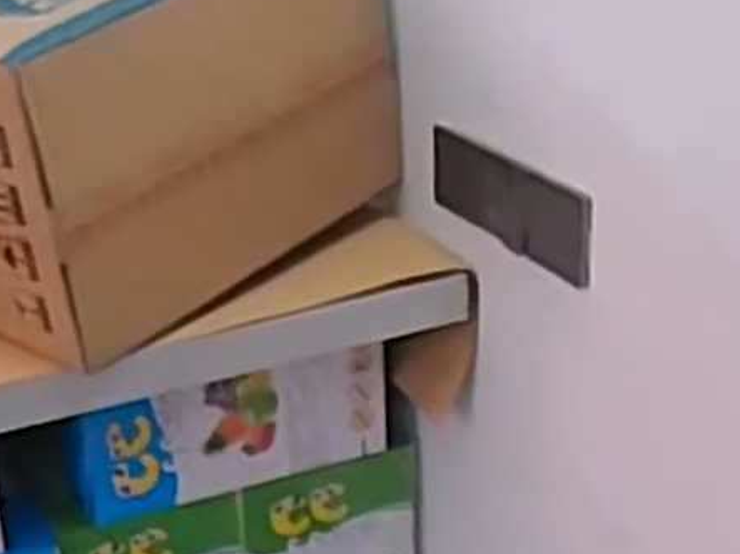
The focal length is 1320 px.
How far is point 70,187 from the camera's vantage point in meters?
1.107

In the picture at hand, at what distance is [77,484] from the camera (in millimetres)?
1389

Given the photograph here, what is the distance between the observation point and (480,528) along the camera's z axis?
1487mm

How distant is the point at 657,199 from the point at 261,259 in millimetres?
412

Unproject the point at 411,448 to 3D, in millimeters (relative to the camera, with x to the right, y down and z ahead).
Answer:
(44, 197, 1556)

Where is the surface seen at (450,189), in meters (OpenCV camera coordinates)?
(0.077, -0.088, 1.357)

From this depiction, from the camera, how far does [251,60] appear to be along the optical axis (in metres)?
1.232

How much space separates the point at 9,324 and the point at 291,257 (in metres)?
0.333

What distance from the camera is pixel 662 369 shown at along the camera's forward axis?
3.711 ft

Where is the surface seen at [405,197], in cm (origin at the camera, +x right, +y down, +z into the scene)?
(3.5, -8.6, 144.9)

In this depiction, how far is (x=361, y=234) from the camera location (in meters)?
1.452

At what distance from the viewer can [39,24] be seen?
1107 mm

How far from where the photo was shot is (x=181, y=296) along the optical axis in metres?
1.264

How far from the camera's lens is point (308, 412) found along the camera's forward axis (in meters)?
1.473

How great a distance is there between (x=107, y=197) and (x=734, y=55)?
0.512m

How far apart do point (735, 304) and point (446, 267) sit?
0.381 meters
